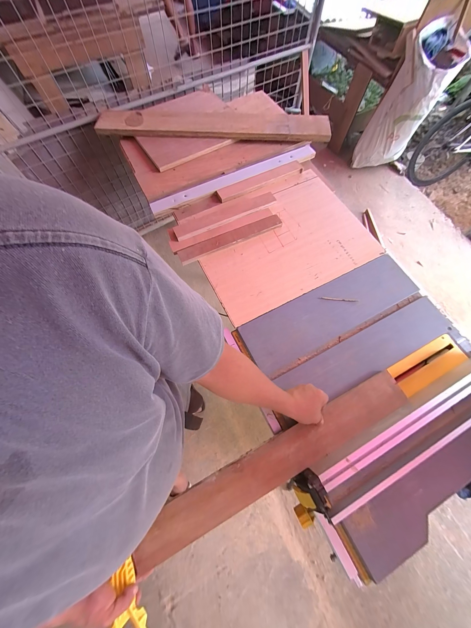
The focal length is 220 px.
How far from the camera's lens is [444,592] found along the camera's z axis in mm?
990

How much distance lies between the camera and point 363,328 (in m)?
0.615

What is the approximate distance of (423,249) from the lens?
1530mm

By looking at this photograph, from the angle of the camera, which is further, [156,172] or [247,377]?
[156,172]

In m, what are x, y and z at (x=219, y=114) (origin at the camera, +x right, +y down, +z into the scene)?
(-0.061, -0.774, 0.849)

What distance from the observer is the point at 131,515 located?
25.1 centimetres

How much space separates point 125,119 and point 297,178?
26.81 inches

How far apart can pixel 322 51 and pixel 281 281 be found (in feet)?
7.774

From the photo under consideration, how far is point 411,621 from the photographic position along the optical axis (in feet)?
3.194

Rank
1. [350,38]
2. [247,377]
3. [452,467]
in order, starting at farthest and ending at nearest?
1. [350,38]
2. [452,467]
3. [247,377]

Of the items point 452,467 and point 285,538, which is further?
point 285,538

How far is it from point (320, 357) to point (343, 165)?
183.4 centimetres

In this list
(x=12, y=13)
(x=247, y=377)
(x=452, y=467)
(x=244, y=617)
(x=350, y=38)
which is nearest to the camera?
(x=247, y=377)

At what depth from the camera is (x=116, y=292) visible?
0.474 ft

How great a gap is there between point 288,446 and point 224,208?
718mm

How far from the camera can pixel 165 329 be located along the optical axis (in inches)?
8.12

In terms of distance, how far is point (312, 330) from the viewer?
61.5cm

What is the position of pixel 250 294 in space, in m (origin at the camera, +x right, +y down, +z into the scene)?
(0.045, -0.057, 0.652)

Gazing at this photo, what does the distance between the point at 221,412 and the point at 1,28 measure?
1.764 metres

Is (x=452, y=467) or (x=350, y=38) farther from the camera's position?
(x=350, y=38)

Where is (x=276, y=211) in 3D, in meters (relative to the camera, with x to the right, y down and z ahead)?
(0.139, -0.346, 0.741)

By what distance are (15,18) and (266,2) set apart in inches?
33.36

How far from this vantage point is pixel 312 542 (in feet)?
3.558
